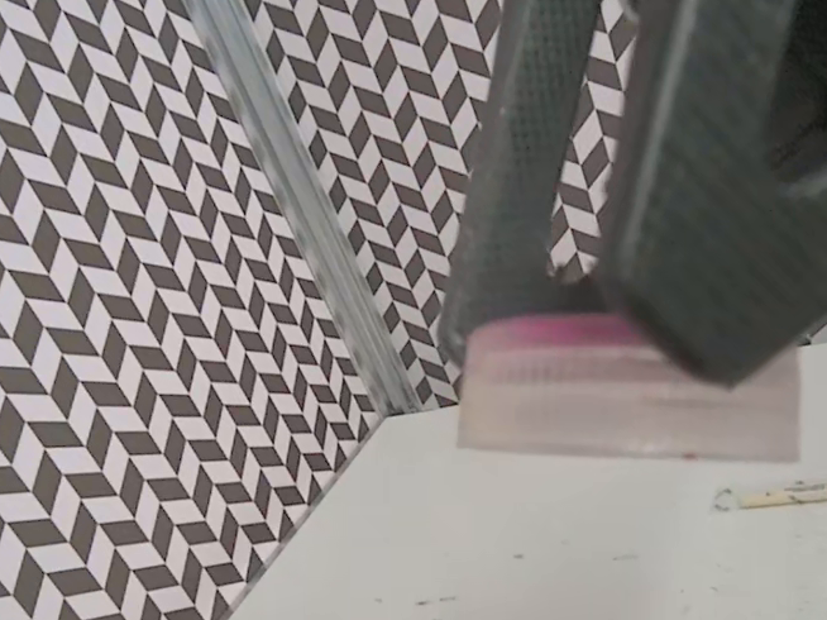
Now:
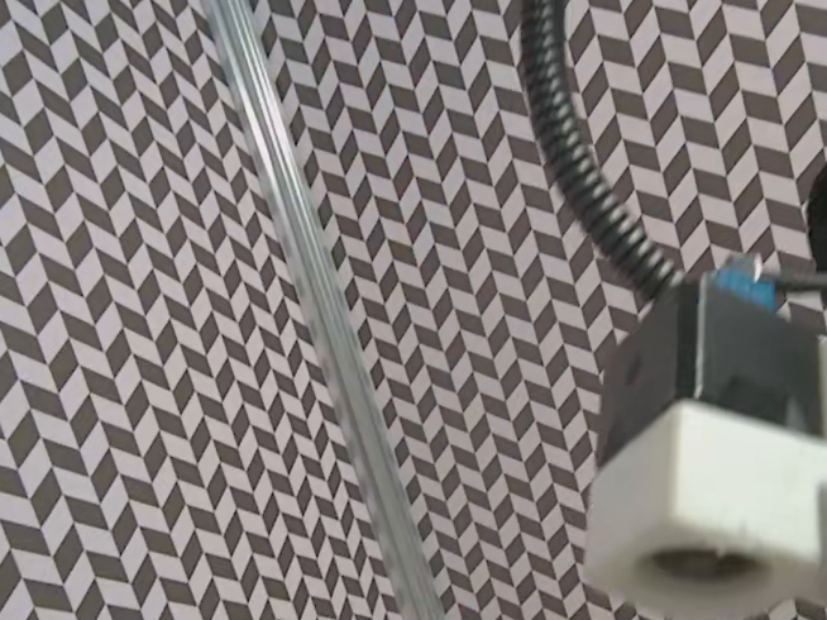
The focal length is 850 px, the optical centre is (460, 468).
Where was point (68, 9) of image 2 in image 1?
out of view
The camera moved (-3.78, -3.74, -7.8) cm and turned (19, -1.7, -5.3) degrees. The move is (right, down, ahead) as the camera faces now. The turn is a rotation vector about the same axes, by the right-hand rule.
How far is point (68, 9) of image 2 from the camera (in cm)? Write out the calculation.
Same point in image 1: out of view, so can't triangulate
Depth ≈ 64.2 cm
